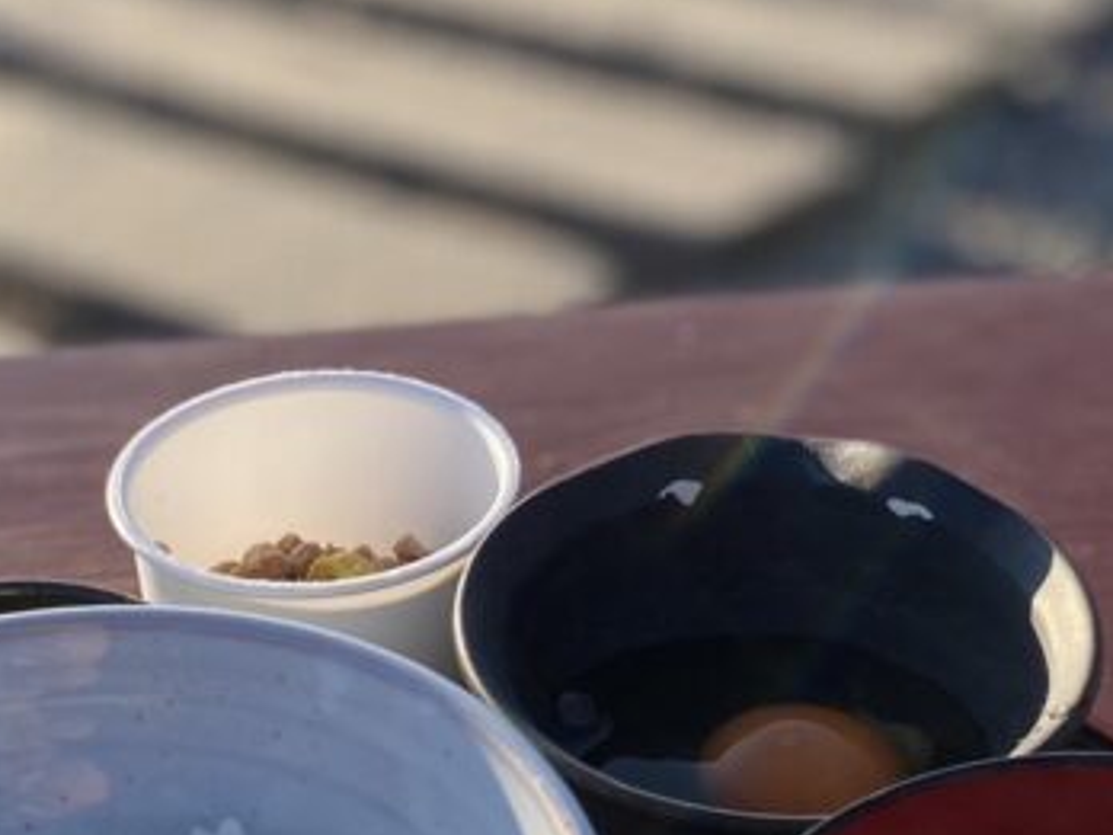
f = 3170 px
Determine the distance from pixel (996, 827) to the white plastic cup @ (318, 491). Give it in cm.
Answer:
Approx. 15.8 cm
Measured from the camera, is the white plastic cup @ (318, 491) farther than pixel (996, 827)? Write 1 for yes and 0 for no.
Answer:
1
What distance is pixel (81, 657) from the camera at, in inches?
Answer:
Approx. 16.4 in
